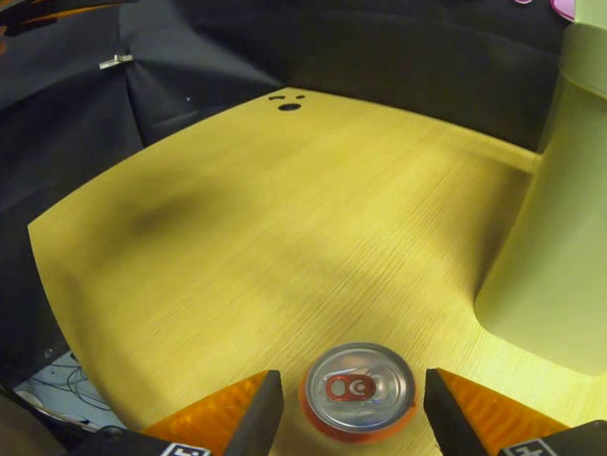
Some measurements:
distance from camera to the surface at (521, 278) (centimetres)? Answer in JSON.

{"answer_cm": 18.4}

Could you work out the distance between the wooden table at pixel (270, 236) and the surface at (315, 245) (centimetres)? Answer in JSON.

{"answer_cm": 5.6}

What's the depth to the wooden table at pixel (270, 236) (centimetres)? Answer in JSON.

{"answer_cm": 36.8}

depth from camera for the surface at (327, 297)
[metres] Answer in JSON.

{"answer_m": 0.293}

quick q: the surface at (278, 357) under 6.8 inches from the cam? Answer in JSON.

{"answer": false}

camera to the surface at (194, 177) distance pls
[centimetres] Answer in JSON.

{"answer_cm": 49.0}

